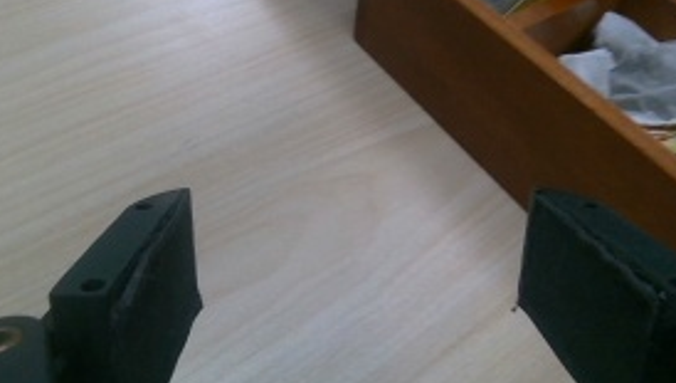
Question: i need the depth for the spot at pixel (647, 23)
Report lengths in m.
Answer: 0.186 m

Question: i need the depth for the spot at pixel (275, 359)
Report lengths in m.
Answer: 0.153 m

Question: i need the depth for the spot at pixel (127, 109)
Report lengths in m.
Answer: 0.198 m

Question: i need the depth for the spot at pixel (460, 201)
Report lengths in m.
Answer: 0.189 m

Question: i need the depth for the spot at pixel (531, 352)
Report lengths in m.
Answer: 0.161 m

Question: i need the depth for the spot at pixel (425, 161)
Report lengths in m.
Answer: 0.198 m

